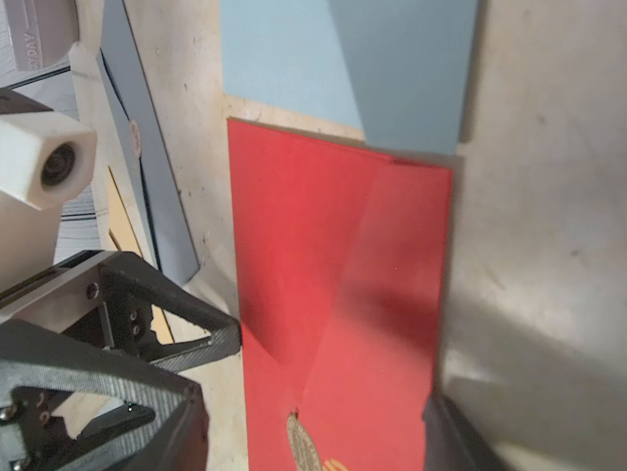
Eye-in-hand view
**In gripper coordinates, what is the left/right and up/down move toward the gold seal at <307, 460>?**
left: 0.4 centimetres, then down: 6.7 centimetres

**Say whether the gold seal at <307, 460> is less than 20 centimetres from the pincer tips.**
yes

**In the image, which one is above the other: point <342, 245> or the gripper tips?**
point <342, 245>

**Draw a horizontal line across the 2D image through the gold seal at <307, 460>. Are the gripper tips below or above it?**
above

